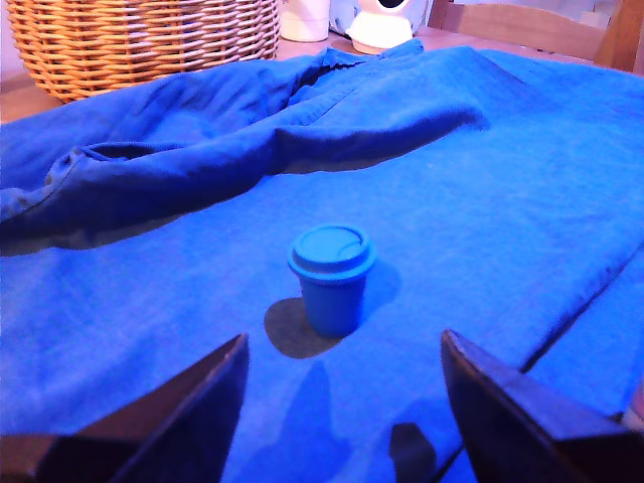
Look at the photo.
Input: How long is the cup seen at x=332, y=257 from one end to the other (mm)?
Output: 46 millimetres
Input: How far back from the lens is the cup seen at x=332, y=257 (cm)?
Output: 17.5 centimetres
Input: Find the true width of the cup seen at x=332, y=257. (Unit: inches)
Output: 1.2 inches
